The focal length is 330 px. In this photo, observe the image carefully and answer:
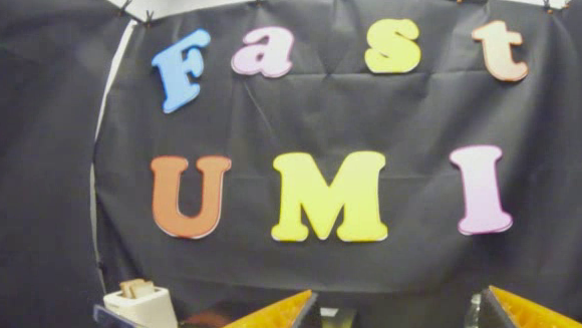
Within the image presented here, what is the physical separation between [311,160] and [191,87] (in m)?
0.562

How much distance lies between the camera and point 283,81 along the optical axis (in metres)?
1.097

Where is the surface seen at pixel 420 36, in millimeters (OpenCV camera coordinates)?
(444, -541, 1023)

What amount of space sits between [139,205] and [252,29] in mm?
832

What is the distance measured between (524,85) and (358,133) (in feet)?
2.068

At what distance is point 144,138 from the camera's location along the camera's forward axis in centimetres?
108.3

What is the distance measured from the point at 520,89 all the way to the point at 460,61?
247mm

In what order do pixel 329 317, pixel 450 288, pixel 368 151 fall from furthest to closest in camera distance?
pixel 368 151 → pixel 450 288 → pixel 329 317

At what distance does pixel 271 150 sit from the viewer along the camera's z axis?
41.14 inches

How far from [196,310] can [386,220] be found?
2.292ft

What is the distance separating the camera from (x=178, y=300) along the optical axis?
3.011ft

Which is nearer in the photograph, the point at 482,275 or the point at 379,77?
the point at 482,275

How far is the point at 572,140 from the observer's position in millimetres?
769

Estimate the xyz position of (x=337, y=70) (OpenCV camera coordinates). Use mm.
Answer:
(147, -366, 1063)

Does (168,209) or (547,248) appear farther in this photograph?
(168,209)

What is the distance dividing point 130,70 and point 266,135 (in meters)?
0.669

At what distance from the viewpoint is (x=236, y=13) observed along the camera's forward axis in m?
1.201

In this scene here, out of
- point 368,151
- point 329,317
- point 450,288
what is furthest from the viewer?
point 368,151

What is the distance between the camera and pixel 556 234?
0.717 metres

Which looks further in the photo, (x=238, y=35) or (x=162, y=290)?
(x=238, y=35)

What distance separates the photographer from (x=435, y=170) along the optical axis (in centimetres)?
89.5

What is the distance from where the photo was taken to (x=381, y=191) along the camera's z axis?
36.44 inches

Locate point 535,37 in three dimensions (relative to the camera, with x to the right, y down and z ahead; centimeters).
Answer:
(91.7, -60.2, 90.4)
